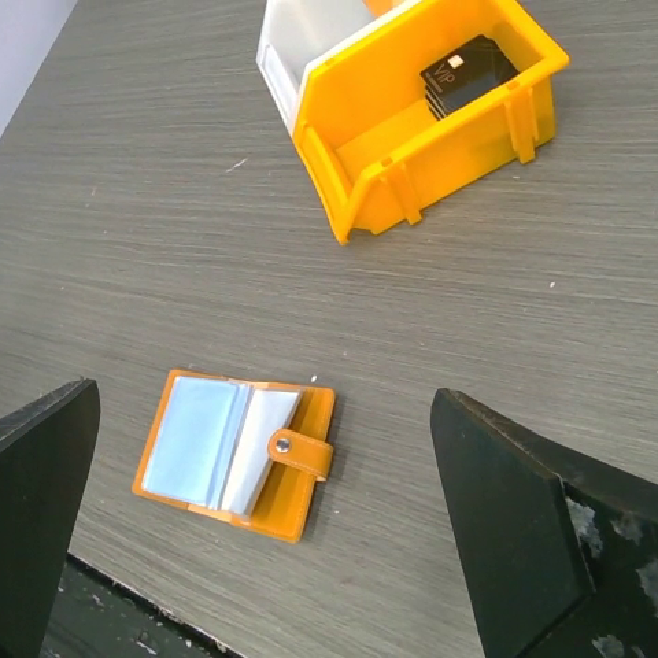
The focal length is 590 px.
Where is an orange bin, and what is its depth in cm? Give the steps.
Position in the image: (390, 158)
Edges: (308, 170), (550, 38)
Apparent span = sqrt((550 - 308)**2 + (170 - 38)**2) = 276 px
Actual span ~ 18.5 cm
Distance from the camera = focal length * actual span / apparent span = 590 * 18.5 / 276 = 39.5 cm
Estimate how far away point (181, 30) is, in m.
0.702
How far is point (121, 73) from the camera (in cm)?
72.7
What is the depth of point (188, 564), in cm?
42.5
